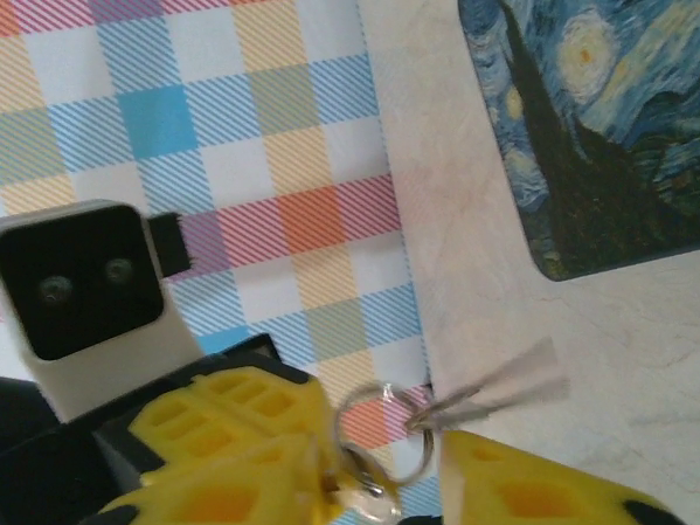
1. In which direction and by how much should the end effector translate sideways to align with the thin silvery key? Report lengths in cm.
13.0 centimeters to the right.
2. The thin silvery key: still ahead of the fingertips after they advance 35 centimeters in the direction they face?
Nope.
